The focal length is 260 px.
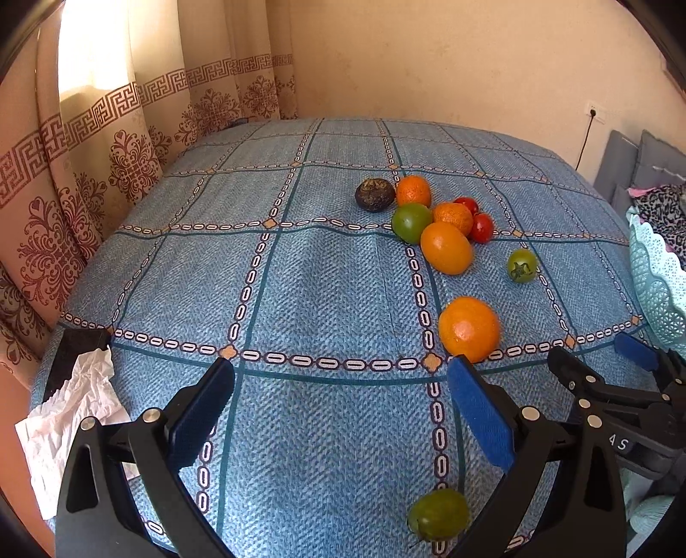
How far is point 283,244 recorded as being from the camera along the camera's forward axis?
8.54 inches

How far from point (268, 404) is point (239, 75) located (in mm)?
830

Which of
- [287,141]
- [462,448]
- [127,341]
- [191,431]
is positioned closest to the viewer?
[191,431]

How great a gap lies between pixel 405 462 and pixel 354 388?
2.08 inches

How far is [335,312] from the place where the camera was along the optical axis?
17.8 centimetres

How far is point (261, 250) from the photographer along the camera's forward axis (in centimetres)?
21.5

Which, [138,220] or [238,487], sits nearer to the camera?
[238,487]

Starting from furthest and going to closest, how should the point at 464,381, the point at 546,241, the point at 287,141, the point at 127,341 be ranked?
the point at 287,141 → the point at 546,241 → the point at 127,341 → the point at 464,381

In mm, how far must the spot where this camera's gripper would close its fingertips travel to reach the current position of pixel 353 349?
32

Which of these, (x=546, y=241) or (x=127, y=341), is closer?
(x=127, y=341)

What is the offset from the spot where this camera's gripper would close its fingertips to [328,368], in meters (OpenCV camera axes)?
(-0.007, 0.015, 0.020)

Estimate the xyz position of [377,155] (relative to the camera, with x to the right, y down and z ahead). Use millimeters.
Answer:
(53, -182, 341)

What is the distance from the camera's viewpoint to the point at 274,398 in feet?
0.448

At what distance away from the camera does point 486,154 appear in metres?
0.361

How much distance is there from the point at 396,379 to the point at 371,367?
1.7 cm

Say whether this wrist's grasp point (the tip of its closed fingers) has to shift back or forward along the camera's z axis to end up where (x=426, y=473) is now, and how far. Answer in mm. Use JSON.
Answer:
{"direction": "back", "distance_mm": 22}

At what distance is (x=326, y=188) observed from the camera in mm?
279

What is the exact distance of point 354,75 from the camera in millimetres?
859

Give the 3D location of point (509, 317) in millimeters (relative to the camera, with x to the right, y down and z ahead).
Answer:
(127, 26, 170)

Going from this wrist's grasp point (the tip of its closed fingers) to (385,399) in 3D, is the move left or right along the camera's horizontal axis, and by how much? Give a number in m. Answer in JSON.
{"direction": "right", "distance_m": 0.026}

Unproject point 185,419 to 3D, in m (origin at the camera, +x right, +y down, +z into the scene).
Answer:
(-0.048, 0.042, 0.064)

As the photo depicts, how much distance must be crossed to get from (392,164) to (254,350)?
29.0 centimetres

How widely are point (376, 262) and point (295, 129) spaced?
36.0 centimetres

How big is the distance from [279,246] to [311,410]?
134 mm

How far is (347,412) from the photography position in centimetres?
13.4

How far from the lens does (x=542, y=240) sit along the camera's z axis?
8.78 inches
